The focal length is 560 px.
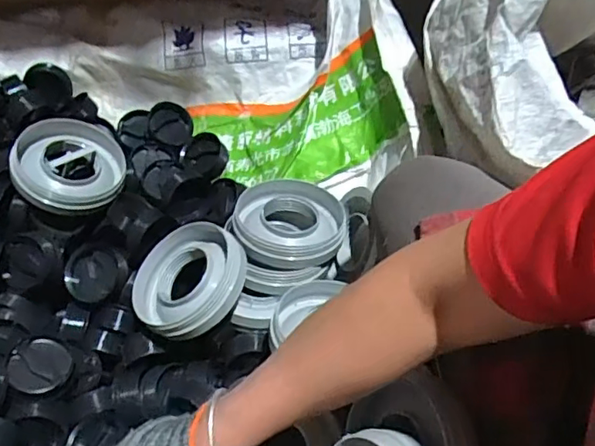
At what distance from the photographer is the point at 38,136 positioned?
2.350ft

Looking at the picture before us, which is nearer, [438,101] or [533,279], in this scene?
[533,279]

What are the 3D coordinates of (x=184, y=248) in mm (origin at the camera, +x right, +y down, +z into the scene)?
(-130, 29, 641)

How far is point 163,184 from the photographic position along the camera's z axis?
0.75 metres

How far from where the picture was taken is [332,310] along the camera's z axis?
37.2 centimetres

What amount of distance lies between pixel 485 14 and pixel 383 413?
0.39 m

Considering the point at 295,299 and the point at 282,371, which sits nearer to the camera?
the point at 282,371

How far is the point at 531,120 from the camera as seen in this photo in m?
0.51

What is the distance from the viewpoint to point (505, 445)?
424 mm

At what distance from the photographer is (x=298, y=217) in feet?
2.34

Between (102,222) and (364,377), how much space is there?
483 millimetres

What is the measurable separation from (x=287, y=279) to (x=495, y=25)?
336mm

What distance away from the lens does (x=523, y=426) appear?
42.4 centimetres

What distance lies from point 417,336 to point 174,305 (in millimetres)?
340

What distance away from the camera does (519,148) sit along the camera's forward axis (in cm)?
51.5

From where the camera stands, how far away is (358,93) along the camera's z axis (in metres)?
0.77

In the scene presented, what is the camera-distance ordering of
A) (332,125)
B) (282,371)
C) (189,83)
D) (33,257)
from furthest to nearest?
(189,83) > (332,125) > (33,257) > (282,371)

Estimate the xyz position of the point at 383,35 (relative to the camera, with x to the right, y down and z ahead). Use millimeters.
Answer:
(115, -251, 746)

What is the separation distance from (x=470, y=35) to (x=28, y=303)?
22.35 inches

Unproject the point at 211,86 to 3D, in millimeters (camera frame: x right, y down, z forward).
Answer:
(-135, -212, 865)

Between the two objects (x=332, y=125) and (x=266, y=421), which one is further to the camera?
(x=332, y=125)

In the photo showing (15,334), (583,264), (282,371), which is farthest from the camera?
(15,334)
